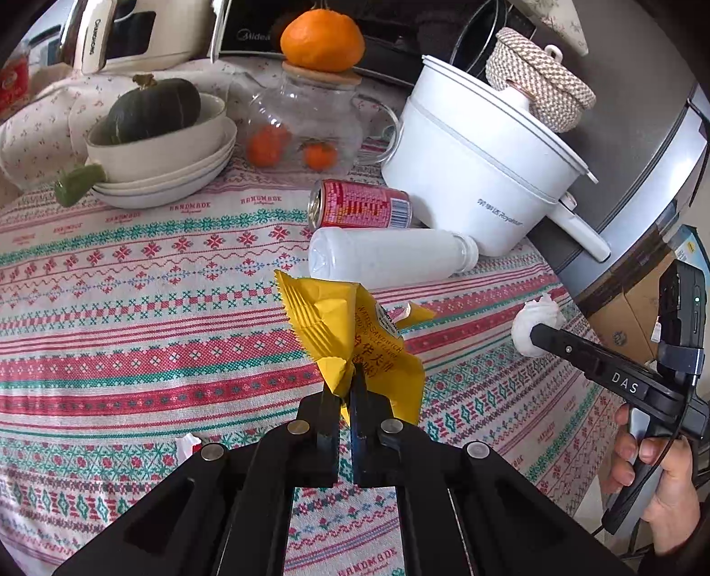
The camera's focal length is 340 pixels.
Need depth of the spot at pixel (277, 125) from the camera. ~247 millimetres
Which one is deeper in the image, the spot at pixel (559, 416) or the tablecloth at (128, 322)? the spot at pixel (559, 416)
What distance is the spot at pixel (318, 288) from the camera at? ~104 millimetres
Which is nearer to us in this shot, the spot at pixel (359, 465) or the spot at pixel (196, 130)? the spot at pixel (359, 465)
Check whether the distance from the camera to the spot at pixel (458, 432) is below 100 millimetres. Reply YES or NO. NO
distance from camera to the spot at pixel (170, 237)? ~200 millimetres
